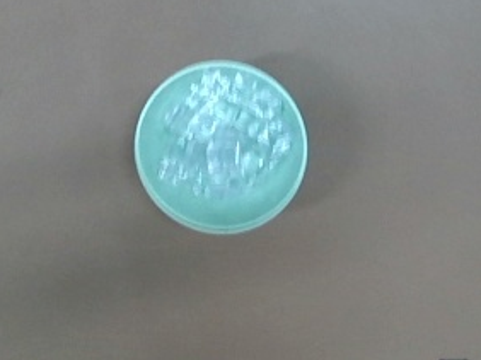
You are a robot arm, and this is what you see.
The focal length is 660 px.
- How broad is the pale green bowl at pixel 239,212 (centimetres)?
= 13
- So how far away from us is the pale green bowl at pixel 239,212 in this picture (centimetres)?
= 54
